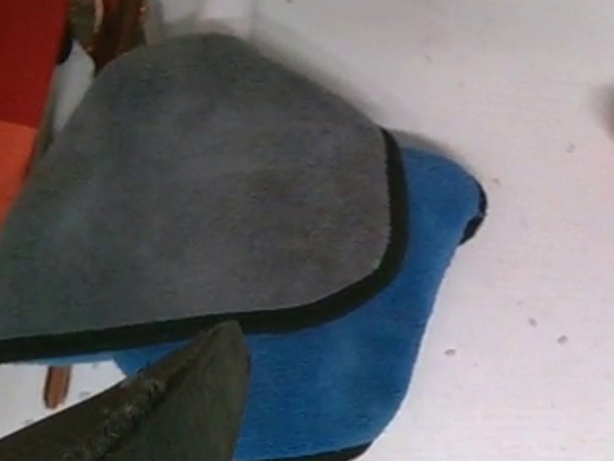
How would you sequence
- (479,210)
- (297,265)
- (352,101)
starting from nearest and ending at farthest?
(297,265)
(479,210)
(352,101)

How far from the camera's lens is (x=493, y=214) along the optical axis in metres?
0.358

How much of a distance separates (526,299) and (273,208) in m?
0.130

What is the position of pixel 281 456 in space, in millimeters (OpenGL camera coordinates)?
(-9, -89, -307)

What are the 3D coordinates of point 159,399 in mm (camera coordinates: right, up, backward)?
(-20, -24, -111)

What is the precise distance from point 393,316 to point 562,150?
0.378 ft

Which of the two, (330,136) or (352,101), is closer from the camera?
(330,136)

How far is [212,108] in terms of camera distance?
325mm

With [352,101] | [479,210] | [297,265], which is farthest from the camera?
[352,101]

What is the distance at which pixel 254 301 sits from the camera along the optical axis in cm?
31.8

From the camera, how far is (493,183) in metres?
0.358

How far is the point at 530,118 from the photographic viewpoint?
357mm

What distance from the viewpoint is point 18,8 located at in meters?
0.347

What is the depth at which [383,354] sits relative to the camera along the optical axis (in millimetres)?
334

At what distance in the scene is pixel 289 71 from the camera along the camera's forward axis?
0.332 metres

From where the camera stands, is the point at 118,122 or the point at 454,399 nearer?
the point at 118,122

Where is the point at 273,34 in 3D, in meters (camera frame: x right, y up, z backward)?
(-0.015, 0.092, -0.364)

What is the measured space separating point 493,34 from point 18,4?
212 mm

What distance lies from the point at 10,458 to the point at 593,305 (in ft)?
1.035

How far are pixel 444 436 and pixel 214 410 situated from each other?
0.822ft

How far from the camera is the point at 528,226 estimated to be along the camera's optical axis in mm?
357

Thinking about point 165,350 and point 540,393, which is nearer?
point 165,350

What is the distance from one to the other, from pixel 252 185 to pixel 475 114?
0.374ft
